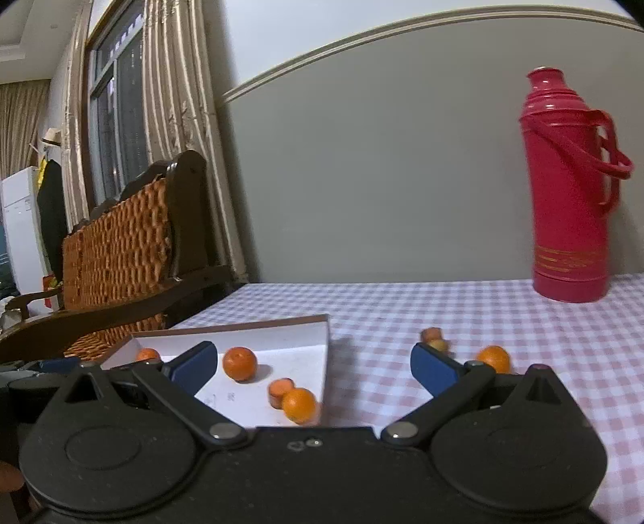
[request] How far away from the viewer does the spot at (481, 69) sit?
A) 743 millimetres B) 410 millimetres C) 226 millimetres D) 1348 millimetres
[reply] B)
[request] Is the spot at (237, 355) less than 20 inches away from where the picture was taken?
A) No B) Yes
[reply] B)
